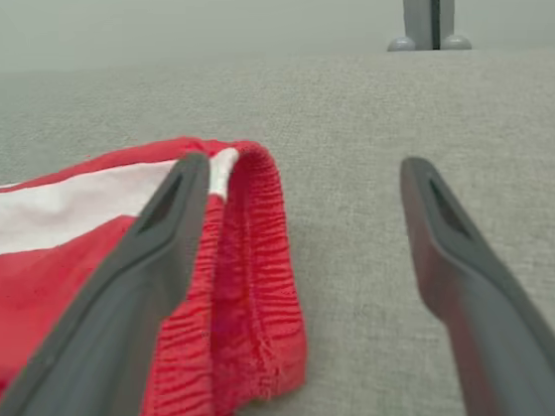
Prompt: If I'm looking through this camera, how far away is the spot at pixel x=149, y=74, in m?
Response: Estimated at 0.406 m.

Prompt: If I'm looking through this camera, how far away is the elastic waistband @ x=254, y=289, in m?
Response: Estimated at 0.174 m.

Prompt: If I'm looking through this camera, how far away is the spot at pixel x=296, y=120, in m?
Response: Estimated at 0.290 m.

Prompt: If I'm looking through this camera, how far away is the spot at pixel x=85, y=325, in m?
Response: Estimated at 0.072 m.

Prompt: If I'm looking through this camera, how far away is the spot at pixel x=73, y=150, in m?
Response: Estimated at 0.318 m.

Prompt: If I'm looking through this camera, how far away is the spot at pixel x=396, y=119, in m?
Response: Estimated at 0.269 m.

